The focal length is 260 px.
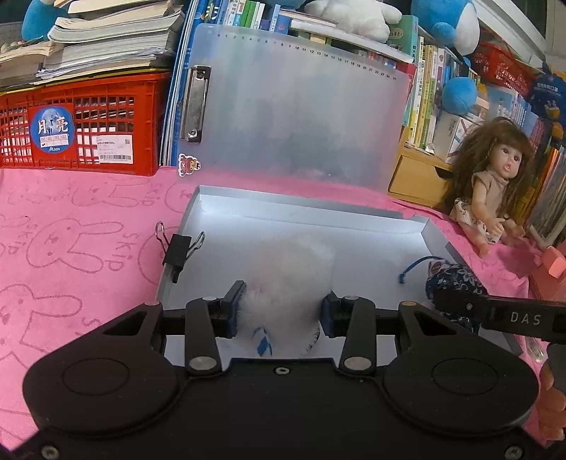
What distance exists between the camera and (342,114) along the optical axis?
35.7cm

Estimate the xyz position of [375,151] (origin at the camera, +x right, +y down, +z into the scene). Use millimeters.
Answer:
(147, -112, 387)

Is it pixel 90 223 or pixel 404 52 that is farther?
pixel 404 52

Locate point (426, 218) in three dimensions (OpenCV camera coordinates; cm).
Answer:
(20.0, -0.6, 32.8)

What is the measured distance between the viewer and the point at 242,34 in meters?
0.275

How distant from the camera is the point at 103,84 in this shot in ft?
0.814

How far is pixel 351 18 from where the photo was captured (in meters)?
0.321

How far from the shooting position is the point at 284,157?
37.5 cm

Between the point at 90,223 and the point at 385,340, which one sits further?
the point at 90,223

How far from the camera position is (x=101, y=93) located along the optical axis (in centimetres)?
26.3

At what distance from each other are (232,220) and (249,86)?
18.1cm

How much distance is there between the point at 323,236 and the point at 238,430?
0.258 meters

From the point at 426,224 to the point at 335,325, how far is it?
29.3 cm

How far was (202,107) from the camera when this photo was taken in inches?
11.81

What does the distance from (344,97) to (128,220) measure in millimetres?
326

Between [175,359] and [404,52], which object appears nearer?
[175,359]

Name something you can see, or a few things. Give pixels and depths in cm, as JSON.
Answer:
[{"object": "open box", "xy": [437, 237], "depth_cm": 30.8}, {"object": "black binder clip", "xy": [179, 248], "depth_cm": 18.7}, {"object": "white fluffy pompom", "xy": [288, 280], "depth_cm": 12.7}]

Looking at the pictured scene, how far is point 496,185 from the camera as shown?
365 mm
